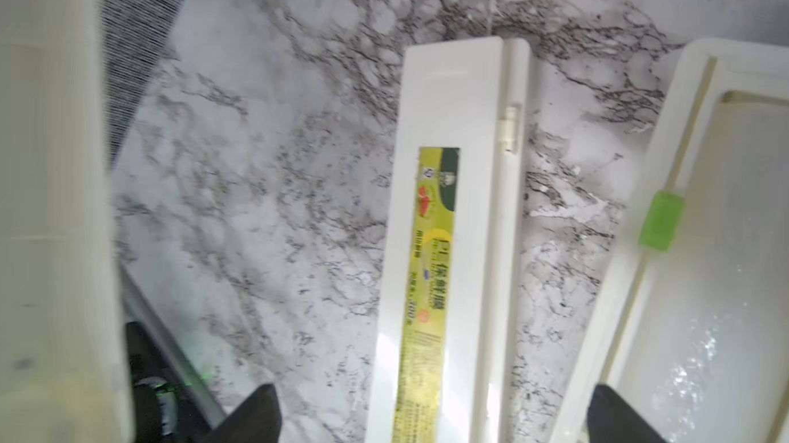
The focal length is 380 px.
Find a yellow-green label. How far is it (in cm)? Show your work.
Pixel: (435, 180)
Opposite edges: (403, 323), (445, 326)
Size in pixels = √((445 - 403)² + (326 - 323)²) = 42 px
True size ≈ 2.8 cm
Depth = focal length × true size / size in pixels = 380 × 2.8 / 42 = 25.3 cm
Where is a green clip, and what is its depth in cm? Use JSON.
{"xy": [668, 204], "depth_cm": 15.7}
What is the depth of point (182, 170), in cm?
43.1
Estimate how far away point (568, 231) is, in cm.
24.9
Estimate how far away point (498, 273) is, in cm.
24.4
